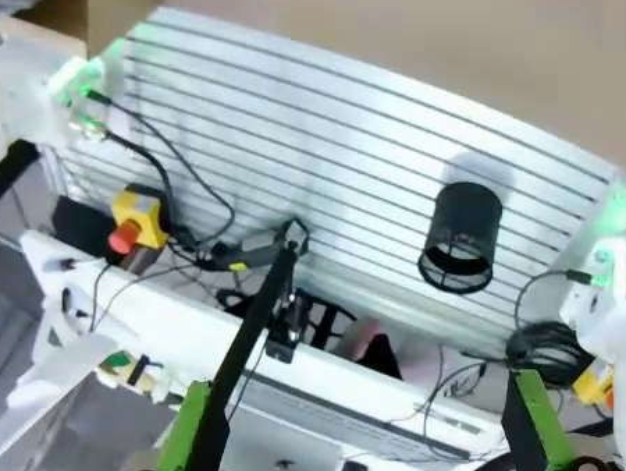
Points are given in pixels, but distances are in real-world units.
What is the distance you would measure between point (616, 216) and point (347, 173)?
1.053ft

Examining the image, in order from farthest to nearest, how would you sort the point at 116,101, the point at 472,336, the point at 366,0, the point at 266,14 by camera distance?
the point at 472,336
the point at 116,101
the point at 266,14
the point at 366,0

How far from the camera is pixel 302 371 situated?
804 mm

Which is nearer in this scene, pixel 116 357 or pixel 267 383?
pixel 267 383

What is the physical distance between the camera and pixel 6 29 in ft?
1.03

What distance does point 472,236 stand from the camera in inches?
20.30

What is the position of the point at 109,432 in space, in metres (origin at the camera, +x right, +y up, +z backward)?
(-1.110, -1.043, -2.439)

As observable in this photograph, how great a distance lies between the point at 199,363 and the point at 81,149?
446 mm

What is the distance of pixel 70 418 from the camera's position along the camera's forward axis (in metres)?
2.42

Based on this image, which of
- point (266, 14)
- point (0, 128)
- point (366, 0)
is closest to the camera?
point (366, 0)

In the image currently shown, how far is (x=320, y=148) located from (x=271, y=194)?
0.12 meters

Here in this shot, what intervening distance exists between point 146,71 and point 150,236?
0.27 meters

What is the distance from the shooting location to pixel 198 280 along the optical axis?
2.789 feet

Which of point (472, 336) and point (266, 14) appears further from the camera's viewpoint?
point (472, 336)

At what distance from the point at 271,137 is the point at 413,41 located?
323 millimetres

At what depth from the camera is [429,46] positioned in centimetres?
31.3

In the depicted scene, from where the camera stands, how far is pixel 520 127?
482mm

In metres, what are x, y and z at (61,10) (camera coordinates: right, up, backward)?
(-0.191, 0.172, -0.327)

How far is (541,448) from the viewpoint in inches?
4.14

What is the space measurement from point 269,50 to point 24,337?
3.54 m

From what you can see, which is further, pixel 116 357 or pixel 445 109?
pixel 116 357

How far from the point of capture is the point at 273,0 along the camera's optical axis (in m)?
0.33

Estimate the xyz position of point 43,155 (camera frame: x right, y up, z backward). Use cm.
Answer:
(-48.8, 15.0, -82.5)
